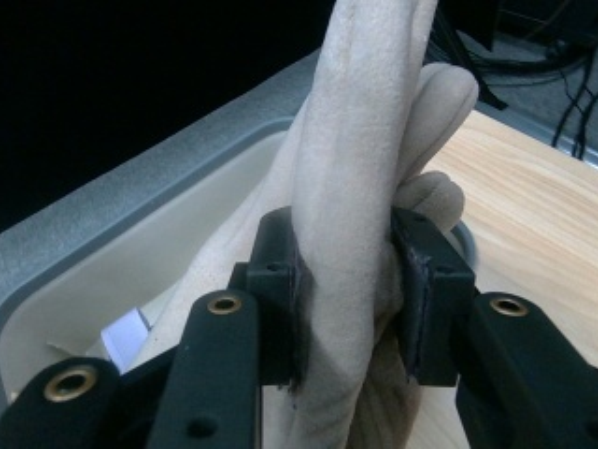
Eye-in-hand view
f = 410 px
Prompt: How far away does the spot at (477, 304) sit from the point where this was shot?
Response: 7.0 centimeters

Prompt: What is the distance between the camera and the spot at (428, 423)?
Response: 25.4 centimeters

Prompt: Depth-wise, the spot at (580, 199) or the spot at (427, 232): which comes first?
Response: The spot at (427, 232)

Prompt: what depth is the spot at (281, 309) at
Response: 7.6 centimeters

